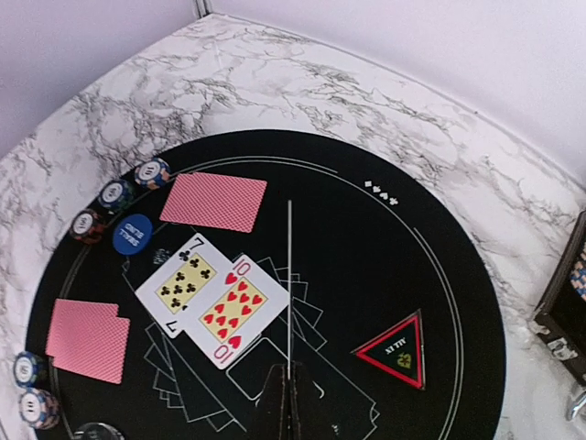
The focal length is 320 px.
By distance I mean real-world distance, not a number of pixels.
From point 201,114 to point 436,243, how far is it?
1.099 ft

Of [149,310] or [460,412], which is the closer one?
[460,412]

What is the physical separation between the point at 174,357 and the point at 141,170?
0.696 feet

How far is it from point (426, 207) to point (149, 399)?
318 millimetres

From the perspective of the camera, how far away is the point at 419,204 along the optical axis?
11.97 inches

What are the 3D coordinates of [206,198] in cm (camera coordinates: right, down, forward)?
(-8.3, -2.1, 32.7)

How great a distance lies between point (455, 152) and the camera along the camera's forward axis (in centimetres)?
34.1

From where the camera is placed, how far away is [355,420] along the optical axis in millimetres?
206

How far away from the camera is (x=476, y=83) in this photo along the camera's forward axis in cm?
36.2

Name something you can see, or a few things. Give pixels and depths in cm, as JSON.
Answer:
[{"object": "seven", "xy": [184, 279], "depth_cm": 28.1}, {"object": "ten", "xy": [233, 312], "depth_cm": 26.1}]

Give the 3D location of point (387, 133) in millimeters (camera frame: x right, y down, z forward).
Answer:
(125, -103, 363)

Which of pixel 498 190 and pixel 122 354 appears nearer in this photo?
pixel 122 354

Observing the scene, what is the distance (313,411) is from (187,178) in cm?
31.6

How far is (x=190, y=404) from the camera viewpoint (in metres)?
0.220

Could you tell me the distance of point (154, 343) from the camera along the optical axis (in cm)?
24.9

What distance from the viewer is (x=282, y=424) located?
0.211 ft

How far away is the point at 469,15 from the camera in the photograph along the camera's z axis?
0.297 m

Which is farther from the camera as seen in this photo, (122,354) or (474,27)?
(474,27)
